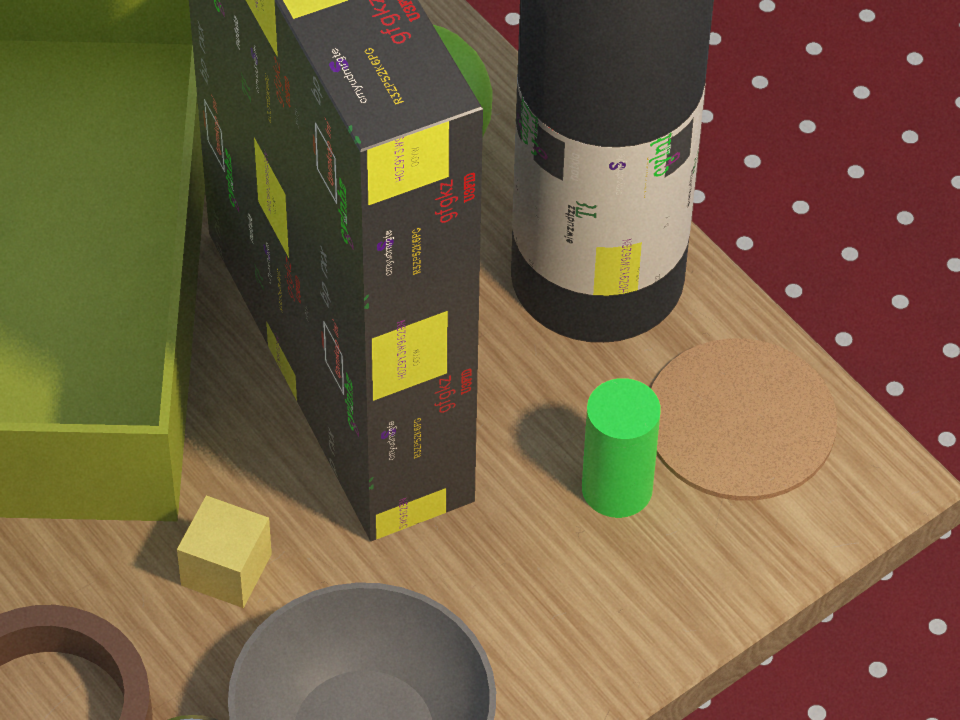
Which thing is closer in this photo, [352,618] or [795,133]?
[352,618]

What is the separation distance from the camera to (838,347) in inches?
98.40

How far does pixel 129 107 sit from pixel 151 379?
0.569 ft

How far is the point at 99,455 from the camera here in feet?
5.193

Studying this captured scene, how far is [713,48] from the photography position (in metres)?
2.663

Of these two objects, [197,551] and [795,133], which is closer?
[197,551]

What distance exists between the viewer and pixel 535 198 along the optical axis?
1623 mm

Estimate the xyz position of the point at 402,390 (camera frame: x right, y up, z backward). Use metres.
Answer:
(-0.035, -0.014, -1.531)

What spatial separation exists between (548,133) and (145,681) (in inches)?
12.30

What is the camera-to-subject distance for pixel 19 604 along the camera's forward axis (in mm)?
1601

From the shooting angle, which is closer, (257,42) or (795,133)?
(257,42)

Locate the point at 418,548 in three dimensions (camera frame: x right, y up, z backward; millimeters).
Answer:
(-29, -90, -1622)

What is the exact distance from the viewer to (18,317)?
1693 millimetres

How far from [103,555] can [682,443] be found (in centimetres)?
28.4

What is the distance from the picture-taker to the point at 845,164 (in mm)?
2598

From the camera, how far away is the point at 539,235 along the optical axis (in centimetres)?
164.2

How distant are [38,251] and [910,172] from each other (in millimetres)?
1040
